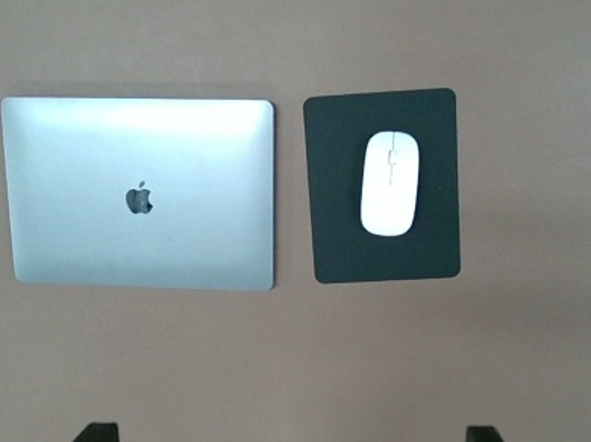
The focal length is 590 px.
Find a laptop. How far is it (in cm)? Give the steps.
Pixel: (134, 191)
Opposite edges: (8, 192), (274, 195)
Size in the image = √((274 - 8)² + (195 - 192)²) = 266 px
Physical size ≈ 30.4 cm
Distance = focal length × physical size / size in the image = 590 × 30.4 / 266 = 67.4 cm
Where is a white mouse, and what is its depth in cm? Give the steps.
Pixel: (390, 179)
Opposite edges: (386, 236), (393, 131)
Size in the image = √((393 - 386)² + (236 - 131)²) = 105 px
Physical size ≈ 11.2 cm
Distance = focal length × physical size / size in the image = 590 × 11.2 / 105 = 62.9 cm
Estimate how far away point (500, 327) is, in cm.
67.3
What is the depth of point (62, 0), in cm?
62.9
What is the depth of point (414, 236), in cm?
65.8
